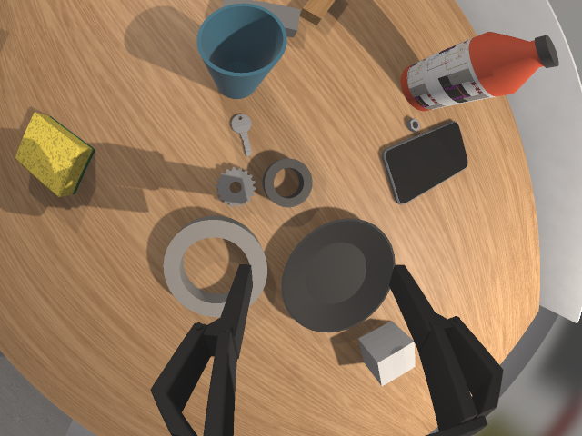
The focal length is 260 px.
how far ahead along the gripper direction is the roll of tape at pixel x=302, y=186
Give it in meters. Number only. Answer: 0.111
Which direction and how far sideways to align the fingertips with the plate at pixel x=337, y=275, in meters? Number only. Use signs: + is right. Answer: 0.034
Compute the left/right, up/down and forward/back components of the move to the key at pixel x=243, y=130, in the hand frame. Give it in meters. Number only. Positive means right and down and forward. Answer: (-0.076, -0.093, 0.123)
How do I reposition the tool tip sideways and up or down so it's aimed at the roll of tape at pixel x=302, y=186, in meters? Number only. Count right and down as positive. Answer: (-0.013, -0.034)
Going by the picture from the wrist, should the gripper shift up or shift down to point at the gear at pixel x=238, y=195? Answer: up
